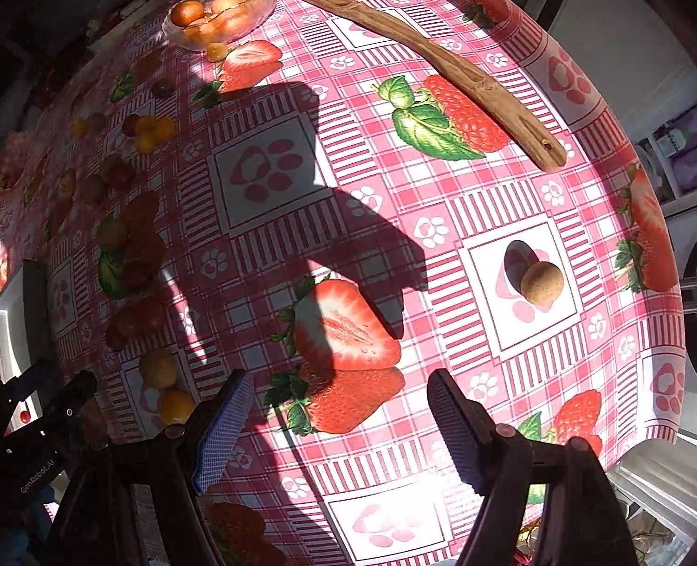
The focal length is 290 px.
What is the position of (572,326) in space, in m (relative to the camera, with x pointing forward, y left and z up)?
(0.138, -0.143, -0.025)

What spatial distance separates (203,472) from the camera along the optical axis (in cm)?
5.8

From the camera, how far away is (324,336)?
150 millimetres

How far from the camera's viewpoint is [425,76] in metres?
0.162

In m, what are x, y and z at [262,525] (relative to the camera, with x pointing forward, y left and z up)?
(0.139, 0.059, -0.169)

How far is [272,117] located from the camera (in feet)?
0.551

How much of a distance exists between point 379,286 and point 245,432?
11.8cm

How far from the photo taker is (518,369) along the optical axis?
14.0 centimetres

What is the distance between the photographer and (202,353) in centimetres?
15.5

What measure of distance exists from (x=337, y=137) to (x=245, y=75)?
111mm

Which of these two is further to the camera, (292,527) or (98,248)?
(98,248)

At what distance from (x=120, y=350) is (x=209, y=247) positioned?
4.04 inches

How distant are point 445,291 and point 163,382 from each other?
0.567ft

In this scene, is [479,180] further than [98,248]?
No

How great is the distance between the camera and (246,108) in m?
0.171

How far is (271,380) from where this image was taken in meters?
0.151

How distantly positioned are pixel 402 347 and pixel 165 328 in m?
0.150

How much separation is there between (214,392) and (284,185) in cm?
13.3

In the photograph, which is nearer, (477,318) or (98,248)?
(477,318)

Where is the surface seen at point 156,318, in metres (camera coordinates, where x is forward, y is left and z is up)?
(0.149, 0.120, -0.021)

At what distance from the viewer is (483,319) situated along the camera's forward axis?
145 millimetres
